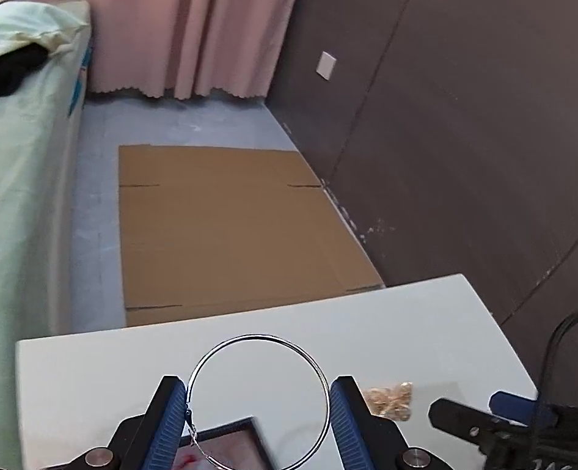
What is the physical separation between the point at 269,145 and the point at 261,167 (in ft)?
0.60

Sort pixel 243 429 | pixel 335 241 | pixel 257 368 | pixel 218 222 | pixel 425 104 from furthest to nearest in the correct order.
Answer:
pixel 335 241 → pixel 218 222 → pixel 425 104 → pixel 257 368 → pixel 243 429

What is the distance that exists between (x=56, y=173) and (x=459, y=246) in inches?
31.45

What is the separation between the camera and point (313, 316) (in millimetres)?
292

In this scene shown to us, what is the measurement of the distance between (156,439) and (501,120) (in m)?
0.82

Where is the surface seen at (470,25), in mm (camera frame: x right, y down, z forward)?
(425, -497, 702)

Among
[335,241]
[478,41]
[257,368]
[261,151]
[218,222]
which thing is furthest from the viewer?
[261,151]

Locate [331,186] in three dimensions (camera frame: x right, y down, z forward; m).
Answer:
(0.142, -0.162, 1.247)

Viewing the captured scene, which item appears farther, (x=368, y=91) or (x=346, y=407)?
(x=368, y=91)

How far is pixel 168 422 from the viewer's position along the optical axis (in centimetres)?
8.5

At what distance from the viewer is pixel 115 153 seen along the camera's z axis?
111.4 centimetres

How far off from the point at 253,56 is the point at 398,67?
2.327ft

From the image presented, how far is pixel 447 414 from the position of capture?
18.0 cm

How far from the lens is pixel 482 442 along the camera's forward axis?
0.15 metres

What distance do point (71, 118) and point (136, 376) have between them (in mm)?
760

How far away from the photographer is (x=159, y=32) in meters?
1.20

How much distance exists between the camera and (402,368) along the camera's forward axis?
0.28 m

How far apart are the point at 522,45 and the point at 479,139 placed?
24.1 cm

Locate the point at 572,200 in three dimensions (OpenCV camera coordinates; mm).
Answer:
(515, -83, 539)

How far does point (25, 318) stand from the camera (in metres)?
0.24

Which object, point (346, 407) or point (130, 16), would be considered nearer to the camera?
point (346, 407)

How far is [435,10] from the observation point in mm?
783

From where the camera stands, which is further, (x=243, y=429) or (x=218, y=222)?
(x=218, y=222)
